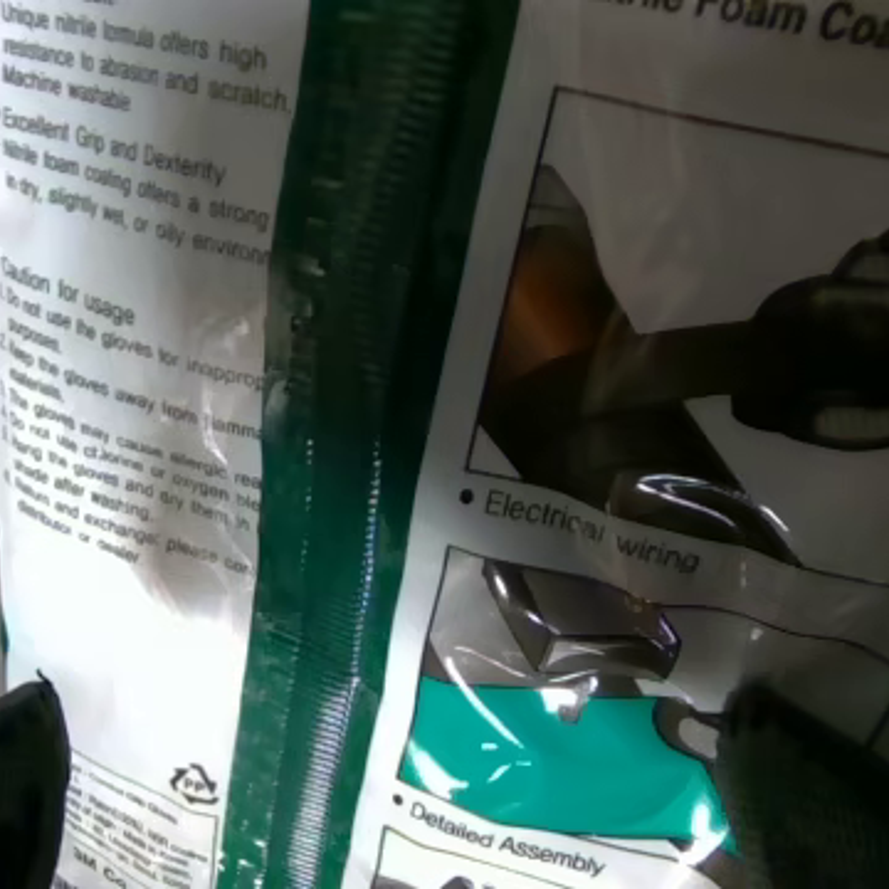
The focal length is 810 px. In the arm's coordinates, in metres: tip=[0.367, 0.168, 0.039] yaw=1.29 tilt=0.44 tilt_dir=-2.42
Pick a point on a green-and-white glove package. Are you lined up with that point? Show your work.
Green-and-white glove package: at (663, 371)
Spot straight below the gripper: (416, 693)
Offset right in the picture ≈ 0.026 m
Offset up in the picture ≈ 0.043 m
Picture right, in the arm's axes = (cos(yaw), sin(yaw)) = (cos(1.29), sin(1.29)) = (0.277, 0.961)
Picture up, in the arm's axes = (-sin(yaw), cos(yaw)) = (-0.961, 0.277)
Move = offset right × picture right + offset up × picture up = 0.026 × (0.277, 0.961) + 0.043 × (-0.961, 0.277) = (-0.034, 0.037) m
Goal = tip + move = (0.367, 0.168) + (-0.034, 0.037) = (0.333, 0.205) m
Length of the move = √((-0.034)² + 0.037²) = 0.050 m
Lined up (within 0.02 m)? 0.050 ≥ 0.02, so no
